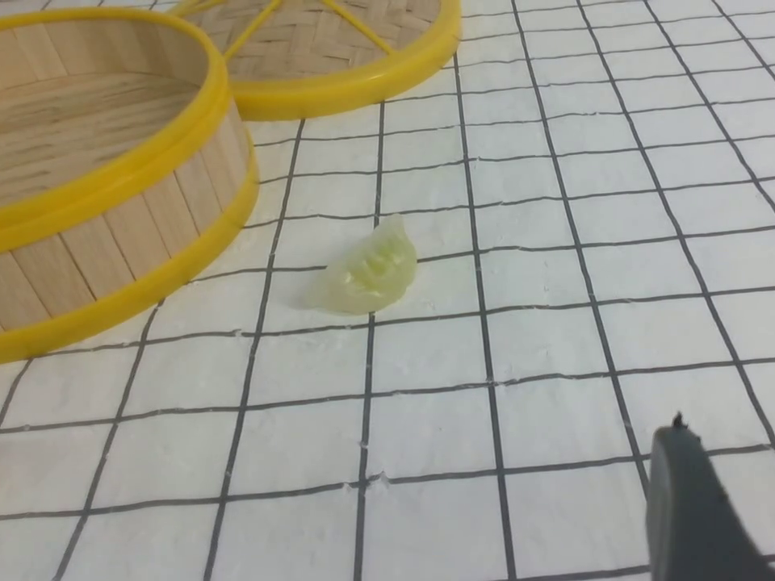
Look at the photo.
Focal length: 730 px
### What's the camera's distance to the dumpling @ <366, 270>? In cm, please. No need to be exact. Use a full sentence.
The dumpling @ <366, 270> is at a depth of 32cm.

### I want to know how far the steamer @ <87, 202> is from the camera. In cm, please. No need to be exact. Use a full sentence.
The camera sees the steamer @ <87, 202> at a depth of 29cm.

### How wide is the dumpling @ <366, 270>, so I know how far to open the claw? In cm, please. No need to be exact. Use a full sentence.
The dumpling @ <366, 270> is approximately 5cm in width.

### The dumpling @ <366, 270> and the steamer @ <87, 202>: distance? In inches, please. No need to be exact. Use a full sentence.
The steamer @ <87, 202> lies at a distance from the dumpling @ <366, 270> of about 4in.

